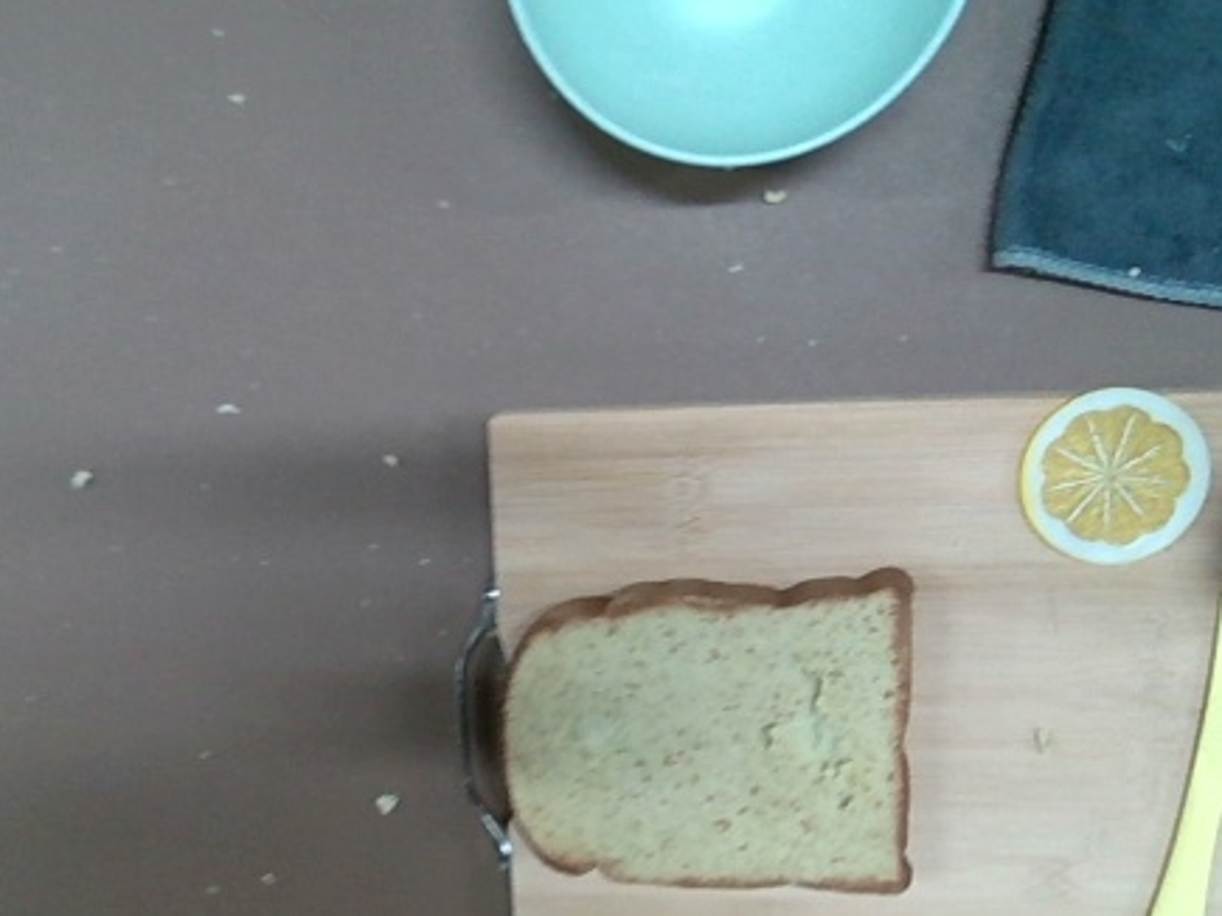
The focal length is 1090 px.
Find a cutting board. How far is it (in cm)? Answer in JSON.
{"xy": [1060, 670], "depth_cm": 37.6}
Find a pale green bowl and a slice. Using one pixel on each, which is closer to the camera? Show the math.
Pale green bowl: at (723, 29), depth ~ 34.1 cm
Slice: at (703, 731), depth ~ 38.1 cm
Depths: 34.1 < 38.1
Closer to the camera: pale green bowl
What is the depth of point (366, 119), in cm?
37.3
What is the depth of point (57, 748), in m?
0.449
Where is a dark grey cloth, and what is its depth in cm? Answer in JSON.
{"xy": [1214, 133], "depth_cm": 33.6}
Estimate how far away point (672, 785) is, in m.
0.388
